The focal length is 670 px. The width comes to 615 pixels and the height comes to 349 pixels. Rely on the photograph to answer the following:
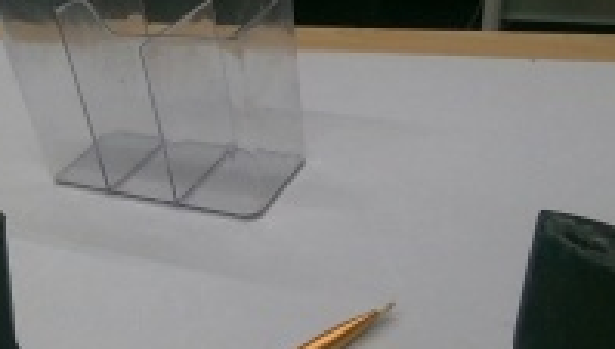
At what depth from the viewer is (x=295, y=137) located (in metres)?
0.32

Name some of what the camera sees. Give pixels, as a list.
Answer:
- clear holder (159, 88)

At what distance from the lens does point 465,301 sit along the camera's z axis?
0.823 feet

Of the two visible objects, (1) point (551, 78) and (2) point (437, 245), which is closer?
(2) point (437, 245)

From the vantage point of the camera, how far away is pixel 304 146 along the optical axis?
0.34 metres

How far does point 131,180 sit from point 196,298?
0.09 meters

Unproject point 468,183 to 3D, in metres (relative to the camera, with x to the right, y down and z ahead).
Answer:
(0.071, 0.005, 0.316)

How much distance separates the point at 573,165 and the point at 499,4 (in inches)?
58.34

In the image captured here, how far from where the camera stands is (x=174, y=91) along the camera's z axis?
0.28 m

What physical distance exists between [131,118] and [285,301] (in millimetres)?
110

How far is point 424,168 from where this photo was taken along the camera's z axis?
1.079 feet

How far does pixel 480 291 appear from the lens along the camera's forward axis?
255 millimetres

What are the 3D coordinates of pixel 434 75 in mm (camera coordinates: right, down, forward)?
(73, -57, 418)

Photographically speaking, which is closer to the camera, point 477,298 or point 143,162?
point 477,298

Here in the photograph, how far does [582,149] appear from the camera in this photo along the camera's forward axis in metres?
0.33

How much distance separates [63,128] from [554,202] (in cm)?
22.6

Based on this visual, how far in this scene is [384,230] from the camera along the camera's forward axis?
0.29 meters

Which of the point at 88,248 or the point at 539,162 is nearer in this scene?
the point at 88,248
